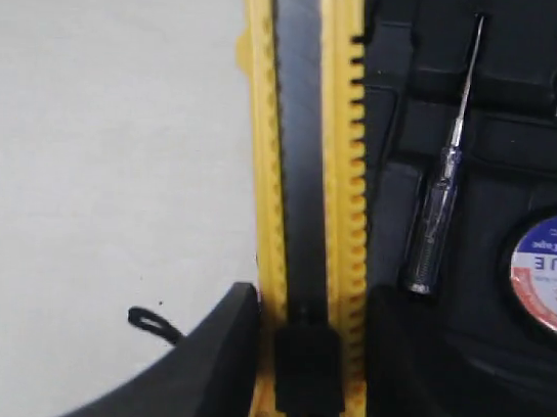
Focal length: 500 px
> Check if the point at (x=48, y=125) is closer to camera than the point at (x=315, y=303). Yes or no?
No.
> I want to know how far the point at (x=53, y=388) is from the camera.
310 mm.
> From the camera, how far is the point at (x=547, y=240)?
209 mm.
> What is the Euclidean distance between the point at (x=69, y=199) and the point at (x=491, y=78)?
263 mm.
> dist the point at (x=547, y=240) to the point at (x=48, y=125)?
314 mm.
